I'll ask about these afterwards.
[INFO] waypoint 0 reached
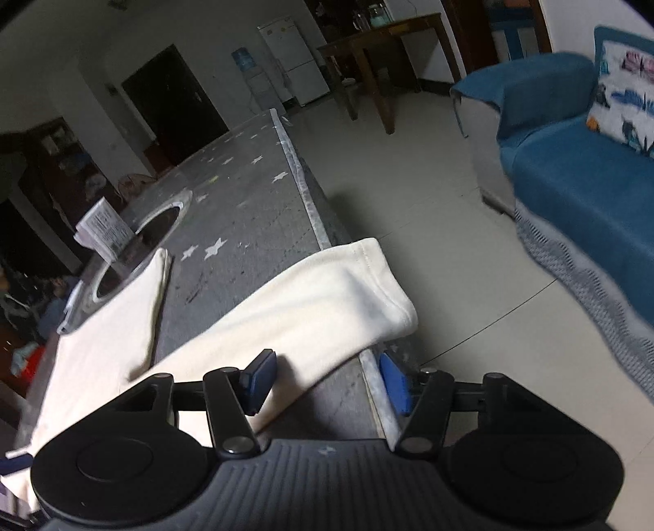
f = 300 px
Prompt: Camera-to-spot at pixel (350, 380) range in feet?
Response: 0.5 feet.

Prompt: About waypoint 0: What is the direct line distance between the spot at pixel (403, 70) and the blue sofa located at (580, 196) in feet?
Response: 8.6 feet.

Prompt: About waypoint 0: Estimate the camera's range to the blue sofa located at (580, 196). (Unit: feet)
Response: 1.7 feet.

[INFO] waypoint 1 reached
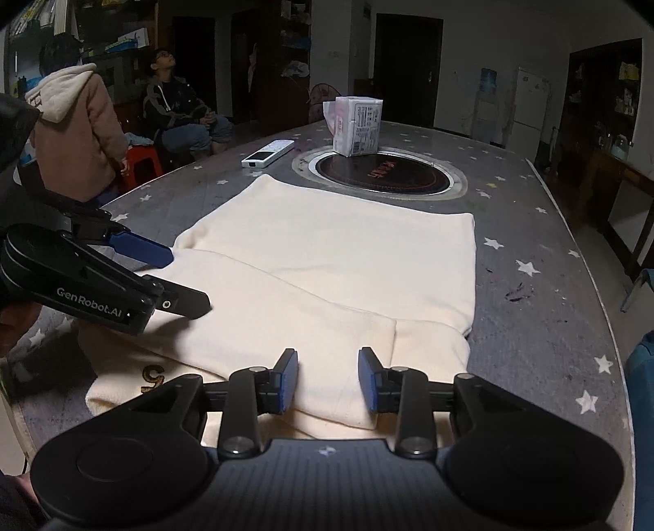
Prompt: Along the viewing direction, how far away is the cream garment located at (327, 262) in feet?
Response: 0.8 feet.

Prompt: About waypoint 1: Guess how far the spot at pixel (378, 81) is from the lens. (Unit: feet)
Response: 13.0 feet.

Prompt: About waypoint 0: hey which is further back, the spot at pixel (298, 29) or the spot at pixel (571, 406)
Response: The spot at pixel (298, 29).

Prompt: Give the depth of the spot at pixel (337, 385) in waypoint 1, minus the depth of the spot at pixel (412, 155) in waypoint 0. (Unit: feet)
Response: -4.9 feet.

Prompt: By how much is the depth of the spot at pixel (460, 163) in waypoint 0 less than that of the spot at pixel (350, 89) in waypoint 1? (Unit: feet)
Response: 7.3 feet.

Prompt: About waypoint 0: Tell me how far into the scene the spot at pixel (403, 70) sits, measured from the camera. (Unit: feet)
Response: 7.7 feet.

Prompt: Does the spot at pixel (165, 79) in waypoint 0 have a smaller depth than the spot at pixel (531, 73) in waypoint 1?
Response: No.

